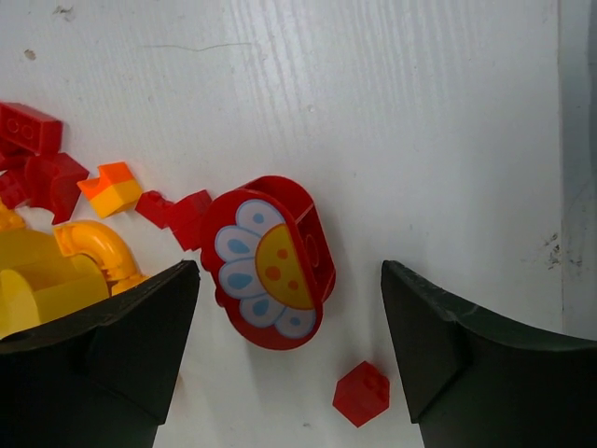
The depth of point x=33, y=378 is 60 millimetres.
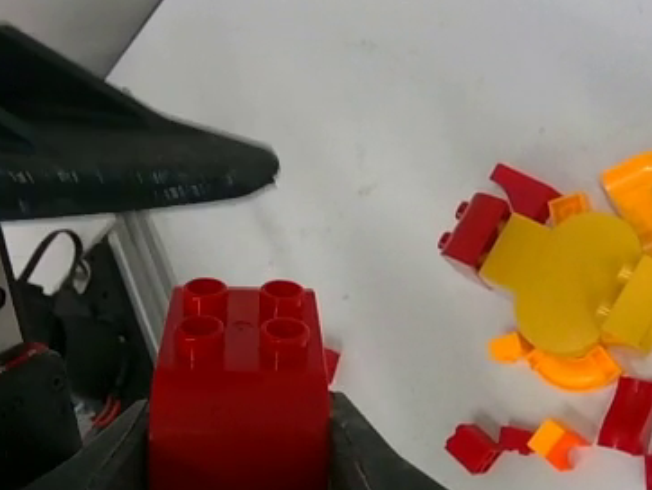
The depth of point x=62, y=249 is 612 millimetres.
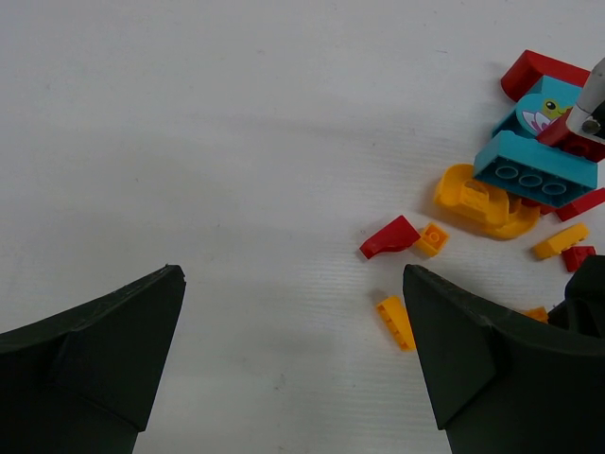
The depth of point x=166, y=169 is 246 millimetres.
